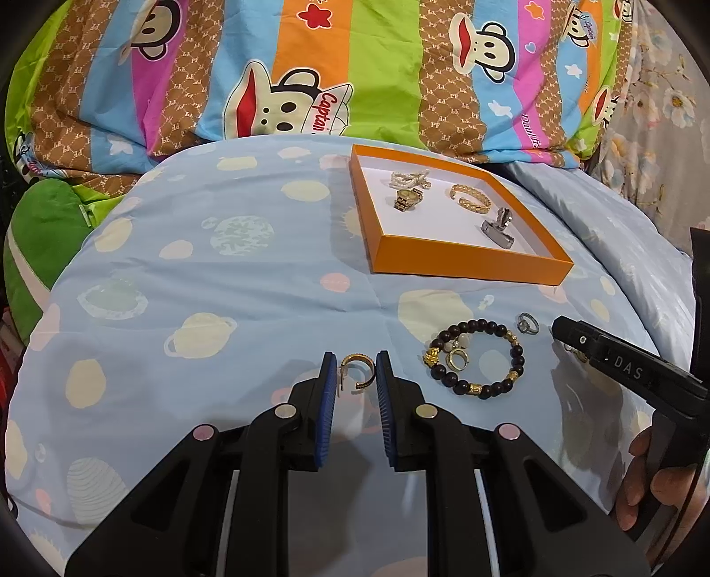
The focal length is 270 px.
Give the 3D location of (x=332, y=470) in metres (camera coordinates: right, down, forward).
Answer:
(-0.010, 0.081, 0.102)

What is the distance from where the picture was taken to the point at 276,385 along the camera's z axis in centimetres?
12.7

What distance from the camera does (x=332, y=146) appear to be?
1.218ft

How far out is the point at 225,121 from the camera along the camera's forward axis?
0.353 meters

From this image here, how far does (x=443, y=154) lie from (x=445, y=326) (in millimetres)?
421

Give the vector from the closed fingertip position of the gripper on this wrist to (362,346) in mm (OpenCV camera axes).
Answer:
(5, -2, 20)

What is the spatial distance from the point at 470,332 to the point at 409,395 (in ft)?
0.325

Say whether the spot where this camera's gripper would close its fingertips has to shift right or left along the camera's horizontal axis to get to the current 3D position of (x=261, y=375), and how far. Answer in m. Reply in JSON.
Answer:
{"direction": "left", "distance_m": 0.047}

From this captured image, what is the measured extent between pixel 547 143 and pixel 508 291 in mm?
612

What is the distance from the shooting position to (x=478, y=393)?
0.447ft

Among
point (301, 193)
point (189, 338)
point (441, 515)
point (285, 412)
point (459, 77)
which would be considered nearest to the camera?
point (441, 515)

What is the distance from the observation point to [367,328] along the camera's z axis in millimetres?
160

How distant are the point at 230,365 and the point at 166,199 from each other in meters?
0.206

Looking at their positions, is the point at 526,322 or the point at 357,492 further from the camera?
the point at 526,322

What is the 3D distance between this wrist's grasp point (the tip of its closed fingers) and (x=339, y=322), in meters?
0.034

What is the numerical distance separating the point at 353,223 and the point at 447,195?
6.31 inches

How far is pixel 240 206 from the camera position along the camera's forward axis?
227 millimetres

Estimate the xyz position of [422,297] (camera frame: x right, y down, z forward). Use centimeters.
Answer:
(4.6, 0.6, 18.3)

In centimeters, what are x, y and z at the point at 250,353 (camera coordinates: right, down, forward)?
(-5.6, 3.5, 13.6)

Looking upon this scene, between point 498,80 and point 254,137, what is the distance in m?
0.572

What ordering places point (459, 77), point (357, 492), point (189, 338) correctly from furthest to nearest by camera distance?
point (459, 77) > point (189, 338) > point (357, 492)

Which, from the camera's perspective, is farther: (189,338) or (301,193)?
(301,193)

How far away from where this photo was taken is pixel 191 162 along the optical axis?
0.291 meters

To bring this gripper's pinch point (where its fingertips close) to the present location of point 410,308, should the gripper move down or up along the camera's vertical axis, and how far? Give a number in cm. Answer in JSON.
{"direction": "up", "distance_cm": 2.2}

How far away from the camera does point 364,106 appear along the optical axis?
410mm

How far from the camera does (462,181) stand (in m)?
0.353

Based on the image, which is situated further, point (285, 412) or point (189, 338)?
point (189, 338)
